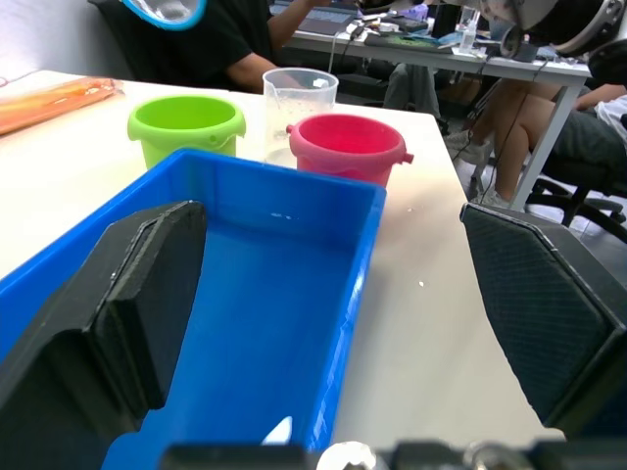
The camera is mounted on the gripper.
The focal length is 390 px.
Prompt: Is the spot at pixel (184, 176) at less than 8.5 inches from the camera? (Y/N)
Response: N

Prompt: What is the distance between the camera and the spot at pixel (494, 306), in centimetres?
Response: I'd estimate 8.5 centimetres.

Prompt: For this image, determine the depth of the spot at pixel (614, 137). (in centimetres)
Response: The camera is 121.1 centimetres from the spot at pixel (614, 137).

